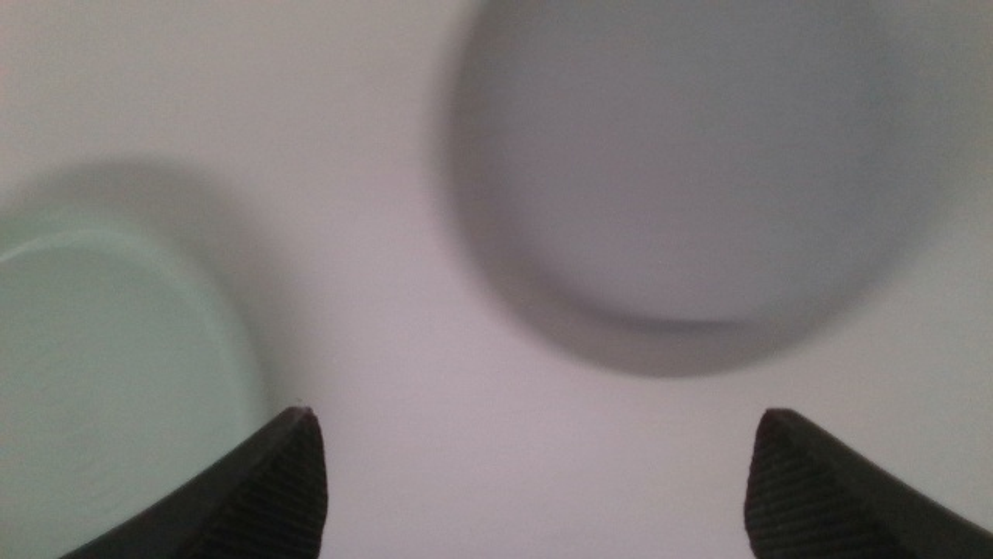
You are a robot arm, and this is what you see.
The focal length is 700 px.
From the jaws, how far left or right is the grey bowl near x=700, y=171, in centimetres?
7.2 cm to the right
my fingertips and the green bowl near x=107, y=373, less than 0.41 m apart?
yes
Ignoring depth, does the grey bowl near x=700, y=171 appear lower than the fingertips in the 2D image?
no
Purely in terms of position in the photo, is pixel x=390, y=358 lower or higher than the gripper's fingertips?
higher
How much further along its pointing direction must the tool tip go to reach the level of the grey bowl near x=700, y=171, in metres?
0.170 m
